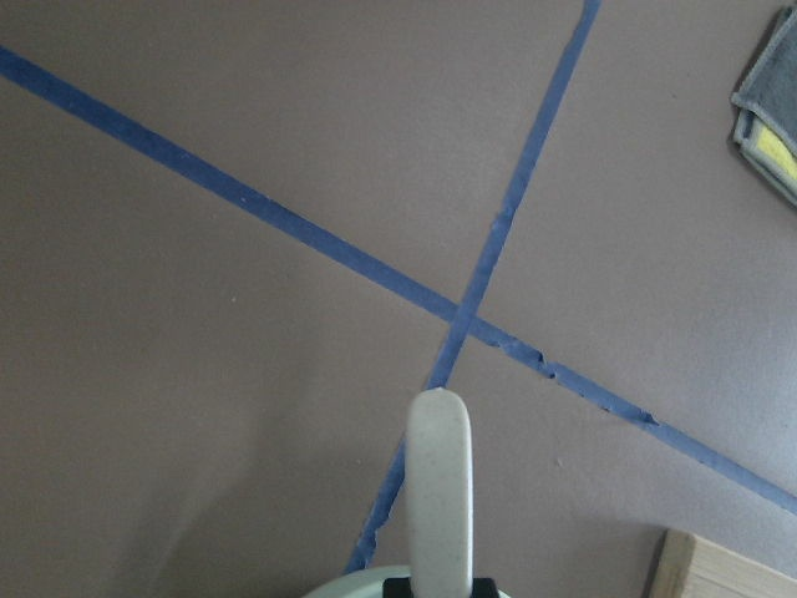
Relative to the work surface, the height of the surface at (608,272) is 0.00 meters.
